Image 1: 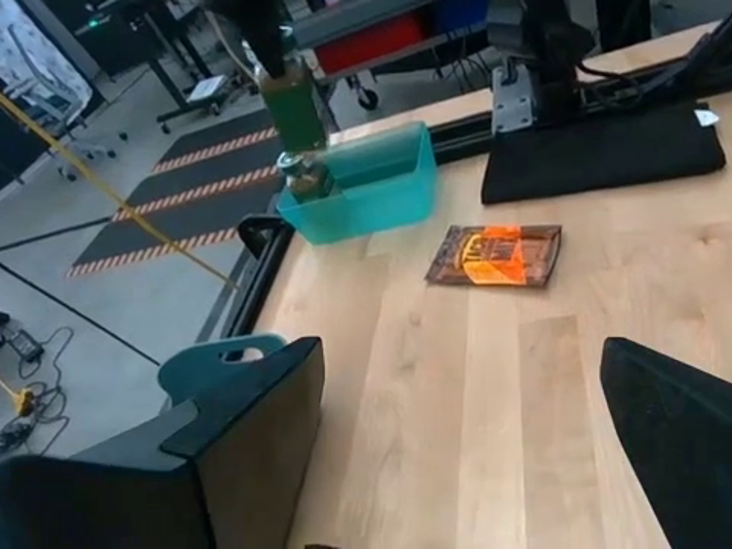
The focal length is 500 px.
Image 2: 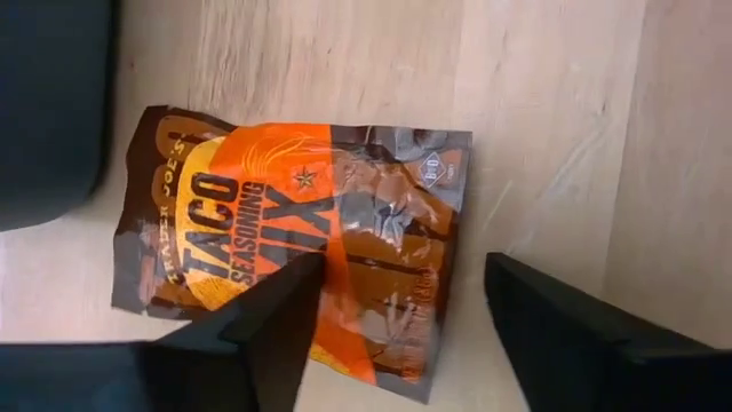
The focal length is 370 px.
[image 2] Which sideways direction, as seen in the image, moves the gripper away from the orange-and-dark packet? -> right
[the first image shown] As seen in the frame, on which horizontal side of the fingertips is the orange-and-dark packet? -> right
